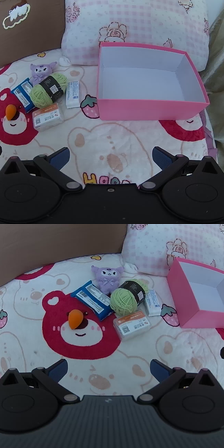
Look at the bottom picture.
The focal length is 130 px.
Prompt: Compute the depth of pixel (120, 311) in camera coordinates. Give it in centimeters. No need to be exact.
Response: ~33 cm

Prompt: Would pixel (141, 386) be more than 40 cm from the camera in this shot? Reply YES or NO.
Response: NO

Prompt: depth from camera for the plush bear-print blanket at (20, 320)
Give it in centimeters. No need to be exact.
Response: ~34 cm

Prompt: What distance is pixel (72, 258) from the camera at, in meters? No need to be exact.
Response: ~0.42 m

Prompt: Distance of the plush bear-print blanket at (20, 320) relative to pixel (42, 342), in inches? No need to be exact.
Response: ~5 in

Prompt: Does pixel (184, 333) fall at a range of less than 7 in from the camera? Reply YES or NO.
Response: NO

